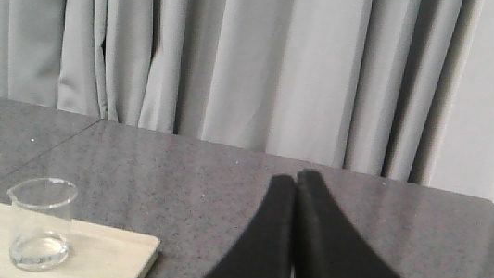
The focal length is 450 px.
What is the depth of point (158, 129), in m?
0.77
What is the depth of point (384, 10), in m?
0.73
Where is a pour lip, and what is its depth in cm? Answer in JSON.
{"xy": [15, 188], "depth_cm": 37.5}
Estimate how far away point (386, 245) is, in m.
0.56
